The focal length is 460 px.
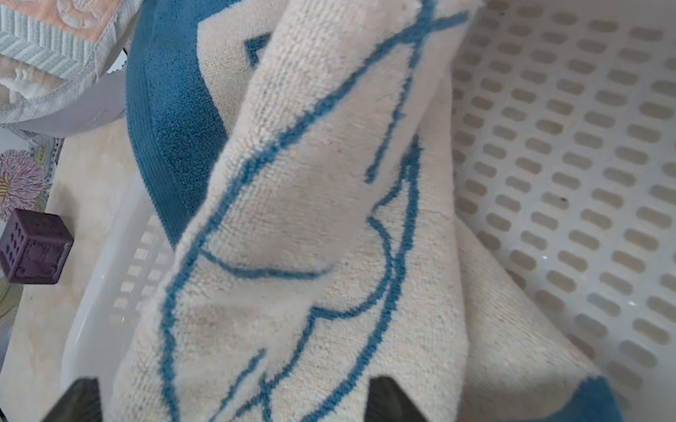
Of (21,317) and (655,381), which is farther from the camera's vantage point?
(21,317)

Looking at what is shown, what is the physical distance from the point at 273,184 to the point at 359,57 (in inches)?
1.42

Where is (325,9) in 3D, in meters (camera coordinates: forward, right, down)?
(0.104, -0.003, -0.044)

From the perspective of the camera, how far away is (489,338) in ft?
0.75

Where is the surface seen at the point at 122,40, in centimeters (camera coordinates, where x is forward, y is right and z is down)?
(25.4, -13.3, -9.9)

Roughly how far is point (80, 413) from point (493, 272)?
18.9 centimetres

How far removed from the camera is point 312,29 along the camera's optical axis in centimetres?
10.5

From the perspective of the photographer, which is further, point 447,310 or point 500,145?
point 500,145

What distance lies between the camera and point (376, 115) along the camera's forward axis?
0.12 metres

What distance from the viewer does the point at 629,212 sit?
0.23 metres

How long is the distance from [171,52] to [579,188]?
0.643 ft

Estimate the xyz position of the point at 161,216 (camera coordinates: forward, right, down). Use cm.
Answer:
(23.4, -9.5, 0.3)

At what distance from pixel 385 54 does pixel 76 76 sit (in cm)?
22.1

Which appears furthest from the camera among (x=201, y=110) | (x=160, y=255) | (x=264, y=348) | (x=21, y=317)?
(x=21, y=317)

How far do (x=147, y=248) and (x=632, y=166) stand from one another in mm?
240

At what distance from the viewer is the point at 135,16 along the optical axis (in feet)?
0.80

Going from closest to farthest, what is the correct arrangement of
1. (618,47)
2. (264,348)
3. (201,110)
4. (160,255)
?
(264,348), (201,110), (618,47), (160,255)

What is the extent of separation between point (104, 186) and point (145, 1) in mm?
263

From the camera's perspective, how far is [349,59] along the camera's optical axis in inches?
4.31

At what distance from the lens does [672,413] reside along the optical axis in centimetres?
21.5

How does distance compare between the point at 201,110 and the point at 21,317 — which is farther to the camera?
the point at 21,317

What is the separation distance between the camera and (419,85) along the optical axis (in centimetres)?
12.5

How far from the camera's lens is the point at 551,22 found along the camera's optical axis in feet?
0.81
